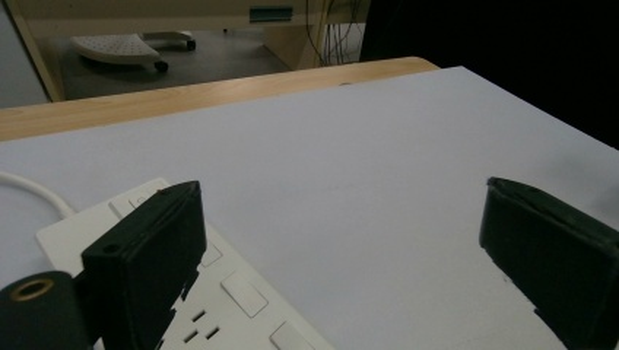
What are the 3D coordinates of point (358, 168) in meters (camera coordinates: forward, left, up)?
(0.331, -0.051, 0.007)

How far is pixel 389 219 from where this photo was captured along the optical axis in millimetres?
285

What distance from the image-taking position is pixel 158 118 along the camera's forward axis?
13.48 inches

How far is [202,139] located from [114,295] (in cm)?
28.5

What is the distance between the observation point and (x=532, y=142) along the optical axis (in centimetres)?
42.8

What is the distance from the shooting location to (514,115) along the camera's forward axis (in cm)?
47.7

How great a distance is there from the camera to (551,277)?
7.0 cm

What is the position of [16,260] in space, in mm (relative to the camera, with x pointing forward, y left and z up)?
(207, 193, -56)

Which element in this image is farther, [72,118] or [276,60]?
[276,60]

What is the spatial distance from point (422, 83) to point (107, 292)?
20.98 inches

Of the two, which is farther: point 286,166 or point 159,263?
point 286,166

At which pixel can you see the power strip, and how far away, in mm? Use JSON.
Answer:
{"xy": [221, 299], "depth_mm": 184}

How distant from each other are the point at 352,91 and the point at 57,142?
1.151 ft

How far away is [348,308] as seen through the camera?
0.713 feet

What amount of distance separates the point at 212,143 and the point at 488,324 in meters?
0.285

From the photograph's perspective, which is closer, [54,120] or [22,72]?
[54,120]

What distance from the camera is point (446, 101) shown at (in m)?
0.478

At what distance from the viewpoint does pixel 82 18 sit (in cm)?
107.5
